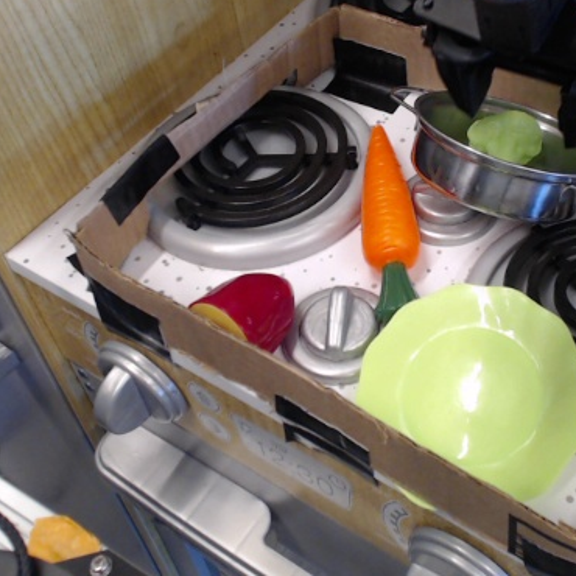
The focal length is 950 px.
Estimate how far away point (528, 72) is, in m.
0.437
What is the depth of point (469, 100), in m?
0.472
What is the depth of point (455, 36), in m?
0.441
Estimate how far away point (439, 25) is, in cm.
45.0
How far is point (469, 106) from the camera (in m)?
0.475
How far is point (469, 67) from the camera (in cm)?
45.7
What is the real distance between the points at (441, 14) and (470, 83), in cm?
4.5
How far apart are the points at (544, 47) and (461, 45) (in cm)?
4.7
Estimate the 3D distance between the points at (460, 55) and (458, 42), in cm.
0.7
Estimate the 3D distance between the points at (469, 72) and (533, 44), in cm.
5.8
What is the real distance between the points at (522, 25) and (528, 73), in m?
0.044
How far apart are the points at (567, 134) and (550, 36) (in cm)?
5.5
